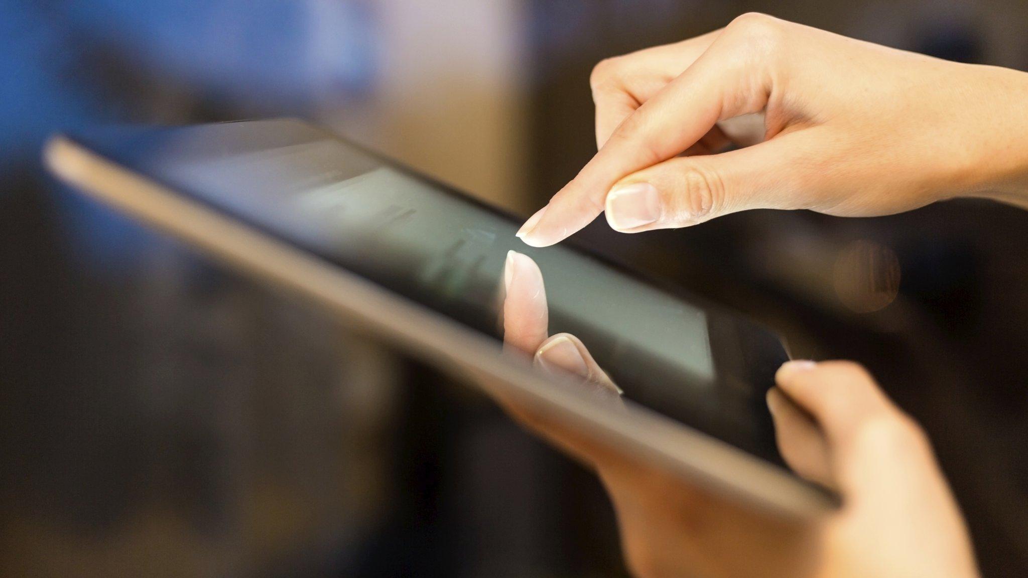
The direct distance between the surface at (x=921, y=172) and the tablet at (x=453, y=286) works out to 18.0 cm.
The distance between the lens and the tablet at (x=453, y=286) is 19.0 cm.
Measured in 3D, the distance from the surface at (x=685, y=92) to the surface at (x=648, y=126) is 2.0 cm.
